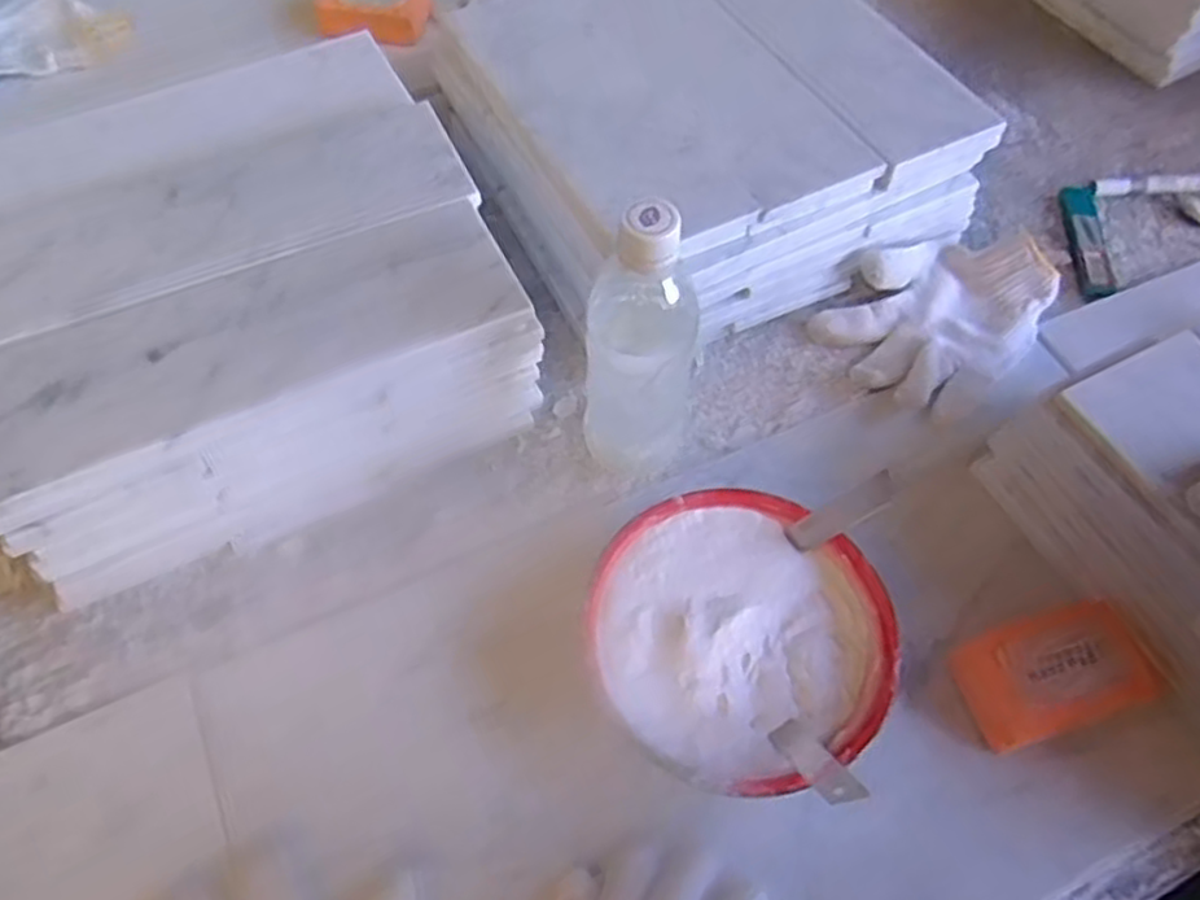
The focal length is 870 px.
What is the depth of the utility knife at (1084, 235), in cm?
69.7
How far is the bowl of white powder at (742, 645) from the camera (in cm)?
48.9
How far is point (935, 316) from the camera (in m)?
0.618
